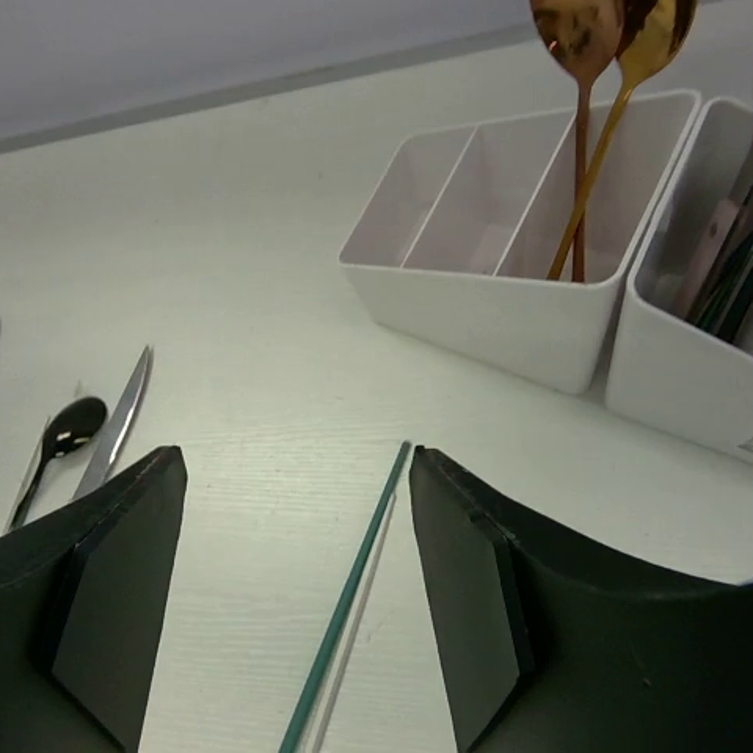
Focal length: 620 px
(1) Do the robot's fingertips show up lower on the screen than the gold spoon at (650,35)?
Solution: yes
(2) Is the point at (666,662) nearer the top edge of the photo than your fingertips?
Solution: no
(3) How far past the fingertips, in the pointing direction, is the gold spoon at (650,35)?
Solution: about 17.2 centimetres
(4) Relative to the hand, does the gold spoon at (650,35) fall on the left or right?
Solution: right
